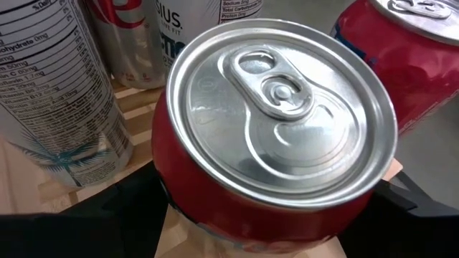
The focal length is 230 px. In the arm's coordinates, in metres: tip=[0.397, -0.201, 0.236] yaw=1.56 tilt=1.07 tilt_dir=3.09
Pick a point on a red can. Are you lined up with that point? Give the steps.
Red can: at (279, 122)
Going straight down, the gripper lands at: (250, 166)
Gap right in the picture ≈ -0.001 m
Gap up in the picture ≈ -0.015 m (as if seen from straight overhead; perspective puts the point's pixel above the landing spot)
Picture right, in the arm's axes = (cos(yaw), sin(yaw)) = (cos(1.56), sin(1.56)) = (0.011, 1.000)
Picture up, in the arm's axes = (-sin(yaw), cos(yaw)) = (-1.000, 0.011)
Move = gap right × picture right + gap up × picture up = -0.001 × (0.011, 1.000) + (-0.015) × (-1.000, 0.011) = (0.015, -0.001) m
Target = tip + move = (0.397, -0.201) + (0.015, -0.001) = (0.412, -0.202) m
Distance to move = √(0.015² + (-0.001)²) = 0.015 m
Lined up (within 0.02 m)? 0.015 < 0.02, so yes
